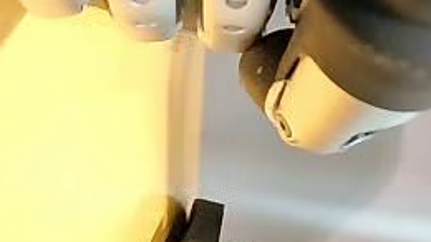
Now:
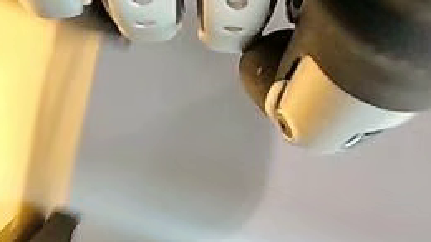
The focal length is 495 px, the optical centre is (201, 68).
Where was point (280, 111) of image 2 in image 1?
on the gripper
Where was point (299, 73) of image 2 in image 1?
on the gripper
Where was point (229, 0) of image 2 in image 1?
on the gripper
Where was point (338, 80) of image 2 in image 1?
on the gripper
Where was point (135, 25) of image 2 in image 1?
on the gripper
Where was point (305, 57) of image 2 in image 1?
on the gripper
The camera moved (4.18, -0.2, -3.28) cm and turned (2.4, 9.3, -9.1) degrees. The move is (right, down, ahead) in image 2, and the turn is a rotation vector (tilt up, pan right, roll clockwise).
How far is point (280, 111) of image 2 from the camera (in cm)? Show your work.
Same point in image 1: it moves with the camera, so can't triangulate
Depth by eye ≈ 10.4 cm
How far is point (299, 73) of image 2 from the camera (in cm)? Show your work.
Same point in image 1: it moves with the camera, so can't triangulate
Depth by eye ≈ 9.0 cm
